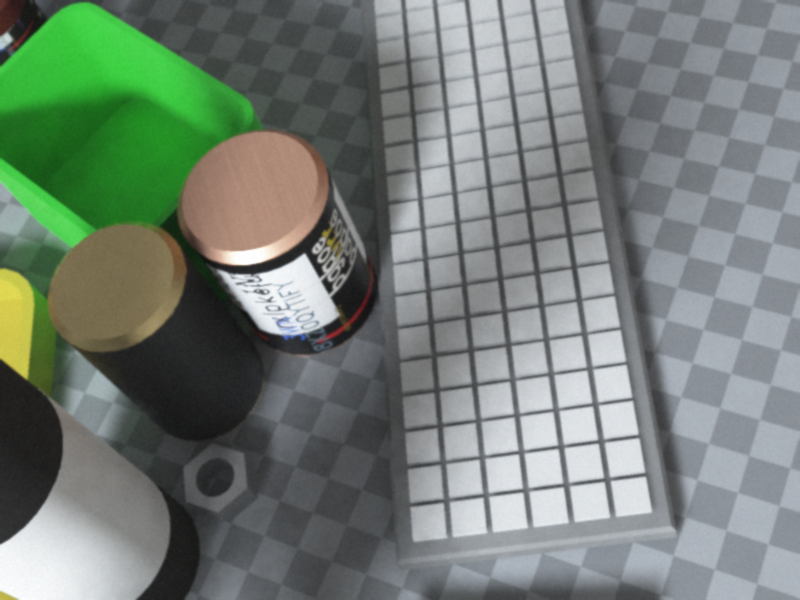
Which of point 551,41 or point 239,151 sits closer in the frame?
point 239,151

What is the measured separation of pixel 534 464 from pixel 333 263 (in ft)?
0.45

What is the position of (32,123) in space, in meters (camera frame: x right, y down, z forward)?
(-0.214, -0.103, 0.679)

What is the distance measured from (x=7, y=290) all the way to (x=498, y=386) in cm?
29.3

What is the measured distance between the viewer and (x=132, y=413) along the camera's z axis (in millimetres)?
629

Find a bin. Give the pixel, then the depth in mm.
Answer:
(108, 127), 722 mm

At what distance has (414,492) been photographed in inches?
21.95

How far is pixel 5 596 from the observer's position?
584 millimetres

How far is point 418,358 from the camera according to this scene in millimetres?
593

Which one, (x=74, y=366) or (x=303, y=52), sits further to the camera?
(x=303, y=52)

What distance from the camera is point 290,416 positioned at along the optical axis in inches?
23.97

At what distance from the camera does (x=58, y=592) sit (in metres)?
0.50

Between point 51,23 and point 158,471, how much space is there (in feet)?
0.85

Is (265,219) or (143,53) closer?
(265,219)

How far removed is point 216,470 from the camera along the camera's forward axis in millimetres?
600

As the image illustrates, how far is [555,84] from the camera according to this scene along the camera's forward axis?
2.129 feet

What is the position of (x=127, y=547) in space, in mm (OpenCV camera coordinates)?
(-119, 108, 511)

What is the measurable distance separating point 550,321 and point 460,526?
113 mm
